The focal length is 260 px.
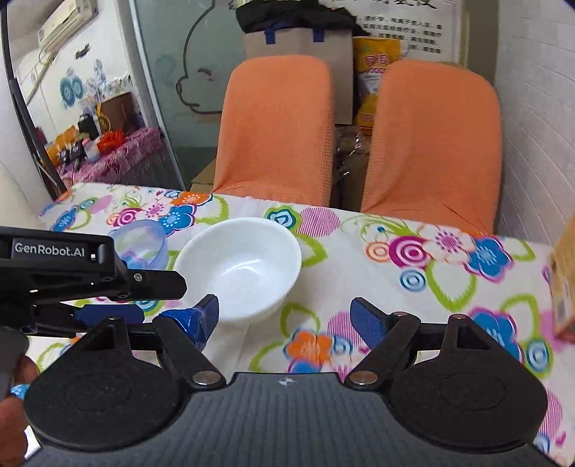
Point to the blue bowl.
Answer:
(138, 248)

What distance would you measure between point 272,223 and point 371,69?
908 mm

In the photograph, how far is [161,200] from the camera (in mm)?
403

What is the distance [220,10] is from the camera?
927 mm

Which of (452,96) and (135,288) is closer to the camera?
(135,288)

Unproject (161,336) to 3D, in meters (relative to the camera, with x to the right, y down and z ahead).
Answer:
(-0.041, 0.033, 0.075)

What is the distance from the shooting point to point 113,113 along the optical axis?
1382mm

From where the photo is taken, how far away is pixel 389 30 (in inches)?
30.73

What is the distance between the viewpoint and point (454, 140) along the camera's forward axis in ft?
1.87

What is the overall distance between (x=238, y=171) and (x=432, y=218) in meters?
0.60

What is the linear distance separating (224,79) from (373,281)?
134.6 centimetres

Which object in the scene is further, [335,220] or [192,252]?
[335,220]

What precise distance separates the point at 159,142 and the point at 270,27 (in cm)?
111.4

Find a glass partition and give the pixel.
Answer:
(173,89)

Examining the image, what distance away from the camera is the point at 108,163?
1220 mm

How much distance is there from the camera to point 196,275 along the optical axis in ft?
0.82

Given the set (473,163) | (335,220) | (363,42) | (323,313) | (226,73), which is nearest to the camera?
(323,313)

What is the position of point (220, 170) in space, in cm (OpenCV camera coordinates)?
(-22.2, -20.9, 84.0)

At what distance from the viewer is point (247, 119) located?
74.5cm

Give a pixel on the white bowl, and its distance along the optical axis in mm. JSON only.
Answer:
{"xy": [238, 267], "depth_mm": 281}
